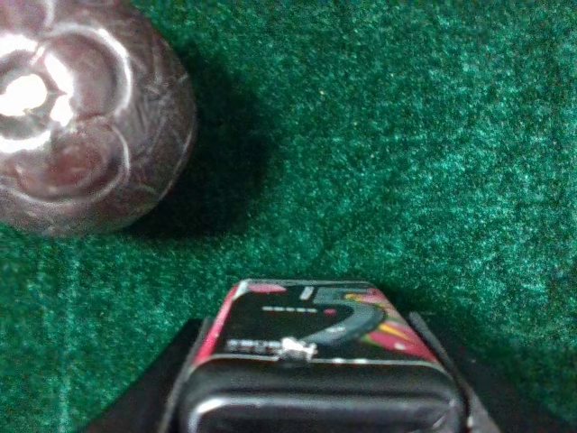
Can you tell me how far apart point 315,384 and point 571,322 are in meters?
0.118

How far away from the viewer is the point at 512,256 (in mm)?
163

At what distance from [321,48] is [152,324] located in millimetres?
95

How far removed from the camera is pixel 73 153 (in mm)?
108

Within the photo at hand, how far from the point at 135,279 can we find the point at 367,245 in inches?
2.73

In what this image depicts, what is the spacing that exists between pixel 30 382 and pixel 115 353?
0.027 meters

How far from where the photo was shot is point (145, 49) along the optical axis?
0.115 metres

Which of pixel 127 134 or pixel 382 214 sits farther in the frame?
pixel 382 214

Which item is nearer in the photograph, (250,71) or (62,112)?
(62,112)

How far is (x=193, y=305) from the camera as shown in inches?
6.38

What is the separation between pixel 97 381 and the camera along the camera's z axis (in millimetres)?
163

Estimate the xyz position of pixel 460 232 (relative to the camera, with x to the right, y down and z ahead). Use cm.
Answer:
(5.2, 0.4, 16.2)

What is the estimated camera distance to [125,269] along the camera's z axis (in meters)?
0.161

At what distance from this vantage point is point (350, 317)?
0.355 ft

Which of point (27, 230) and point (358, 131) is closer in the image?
point (27, 230)

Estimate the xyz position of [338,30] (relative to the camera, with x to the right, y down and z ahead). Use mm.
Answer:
(15, -55, 158)

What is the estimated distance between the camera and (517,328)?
0.164 meters

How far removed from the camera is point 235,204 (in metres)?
0.160

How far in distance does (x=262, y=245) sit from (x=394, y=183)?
0.142 feet

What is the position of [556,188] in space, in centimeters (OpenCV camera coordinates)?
(8.0, -0.9, 16.2)

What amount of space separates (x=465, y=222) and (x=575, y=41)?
6.1 centimetres
